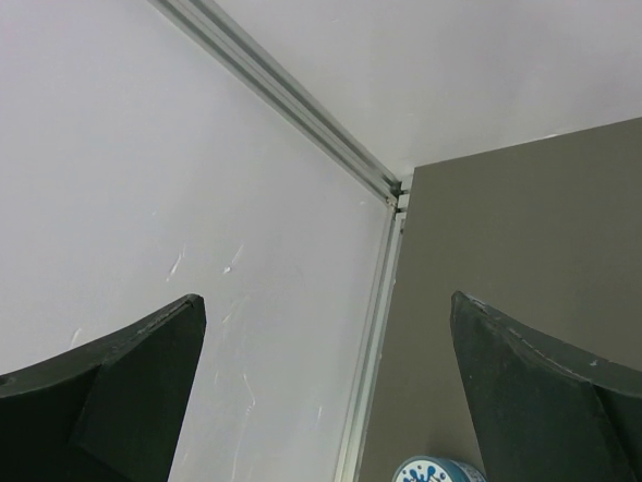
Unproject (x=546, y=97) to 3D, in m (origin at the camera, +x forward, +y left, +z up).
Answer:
(0.437, -0.233, 0.148)

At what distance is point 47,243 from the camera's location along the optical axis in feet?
1.090

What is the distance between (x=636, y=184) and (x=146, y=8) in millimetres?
496

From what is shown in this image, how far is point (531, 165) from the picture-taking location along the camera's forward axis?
1.594ft

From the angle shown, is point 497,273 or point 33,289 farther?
point 497,273

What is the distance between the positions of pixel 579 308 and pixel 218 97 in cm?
41.5

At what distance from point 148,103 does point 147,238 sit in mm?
127

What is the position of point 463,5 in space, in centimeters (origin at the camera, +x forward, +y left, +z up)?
(36.9, -12.4, 20.4)

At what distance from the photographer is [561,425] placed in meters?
0.076

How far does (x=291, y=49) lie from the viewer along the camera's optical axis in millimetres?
462

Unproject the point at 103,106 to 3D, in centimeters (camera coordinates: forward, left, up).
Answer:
(36.9, 18.9, 11.7)

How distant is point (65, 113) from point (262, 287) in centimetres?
25.0

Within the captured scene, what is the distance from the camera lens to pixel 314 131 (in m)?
0.536

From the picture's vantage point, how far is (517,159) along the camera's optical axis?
1.646ft

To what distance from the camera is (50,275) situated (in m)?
0.332

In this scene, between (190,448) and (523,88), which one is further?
(523,88)

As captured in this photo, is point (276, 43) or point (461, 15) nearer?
point (461, 15)

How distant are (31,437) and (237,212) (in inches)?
16.05

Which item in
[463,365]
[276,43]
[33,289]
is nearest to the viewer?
[463,365]

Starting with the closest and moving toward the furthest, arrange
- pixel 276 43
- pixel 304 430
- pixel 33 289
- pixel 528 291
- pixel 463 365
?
pixel 463 365
pixel 33 289
pixel 528 291
pixel 276 43
pixel 304 430

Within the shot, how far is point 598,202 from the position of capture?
0.419 metres

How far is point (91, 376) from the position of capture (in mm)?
80

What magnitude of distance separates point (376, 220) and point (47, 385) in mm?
583
